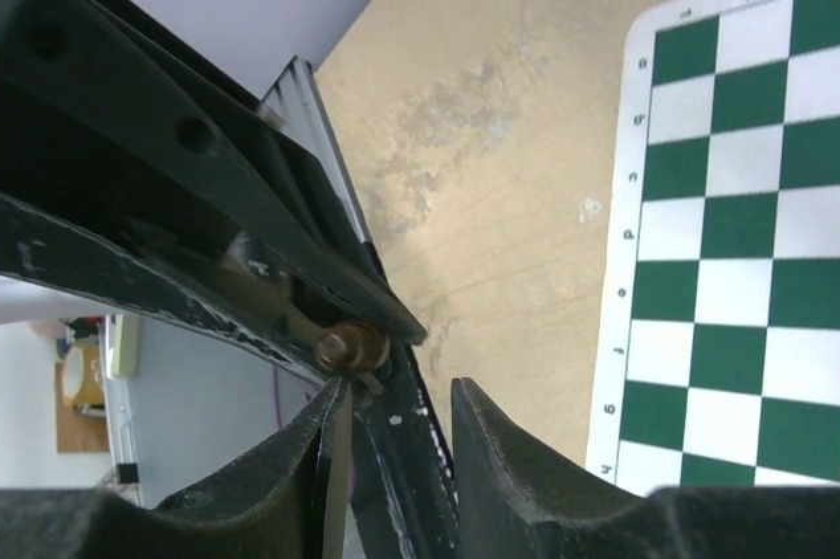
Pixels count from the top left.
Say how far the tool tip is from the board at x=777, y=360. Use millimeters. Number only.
245
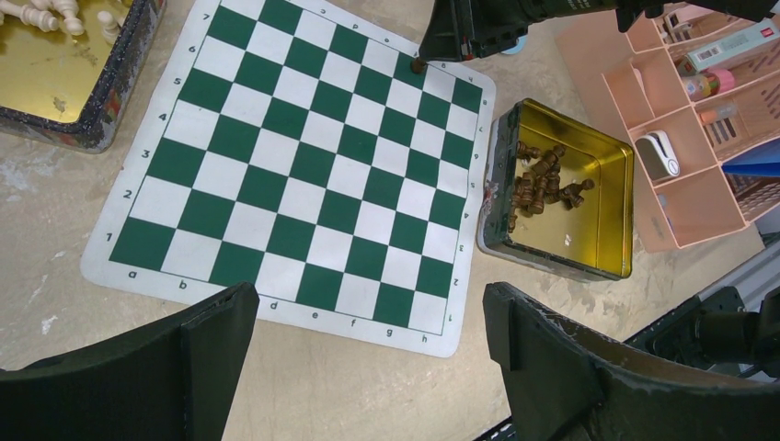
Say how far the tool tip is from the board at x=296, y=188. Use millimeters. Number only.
246
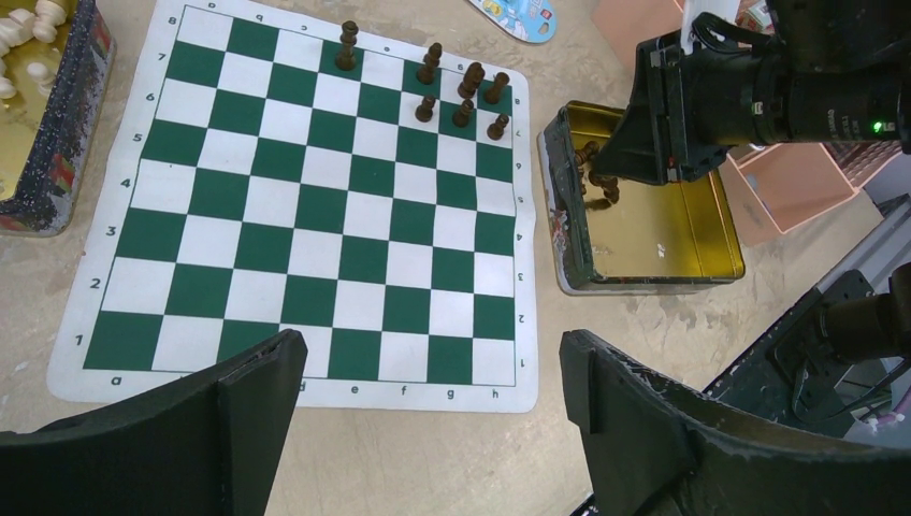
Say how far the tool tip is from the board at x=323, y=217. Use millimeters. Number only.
246
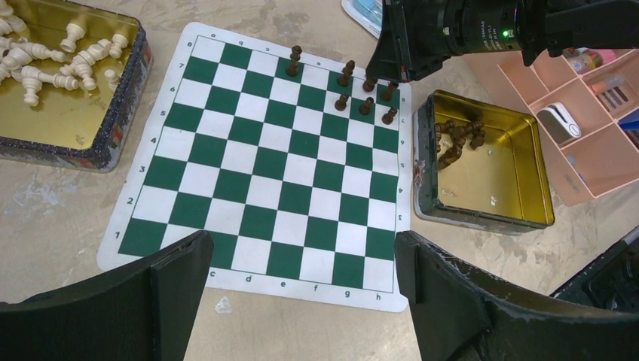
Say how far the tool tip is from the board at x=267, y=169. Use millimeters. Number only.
253
